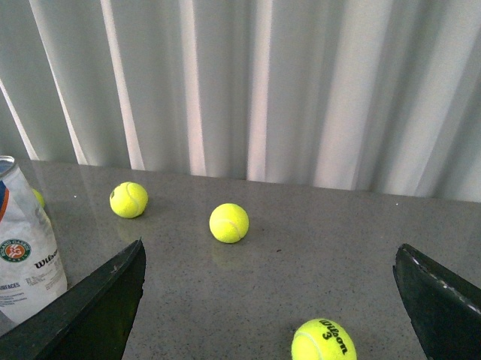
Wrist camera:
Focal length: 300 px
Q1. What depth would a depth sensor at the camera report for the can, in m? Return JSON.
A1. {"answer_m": 0.312}

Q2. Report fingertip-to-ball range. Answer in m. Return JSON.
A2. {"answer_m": 0.248}

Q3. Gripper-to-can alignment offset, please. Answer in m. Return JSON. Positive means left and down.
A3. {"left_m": 0.234, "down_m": 0.149}

